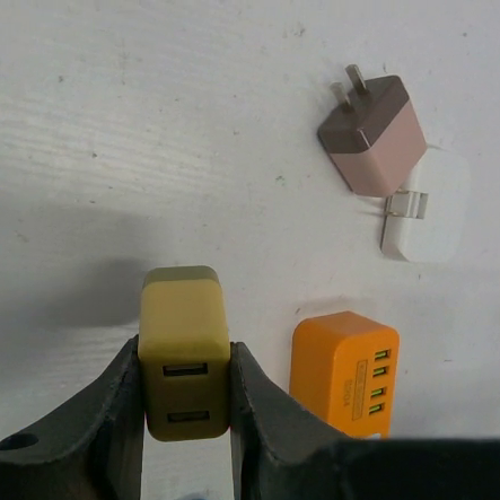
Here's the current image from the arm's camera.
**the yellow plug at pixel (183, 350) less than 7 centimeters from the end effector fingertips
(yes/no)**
yes

